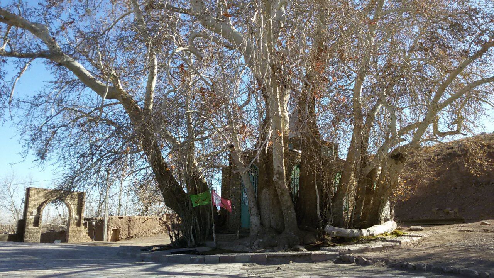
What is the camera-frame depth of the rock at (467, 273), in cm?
671.1
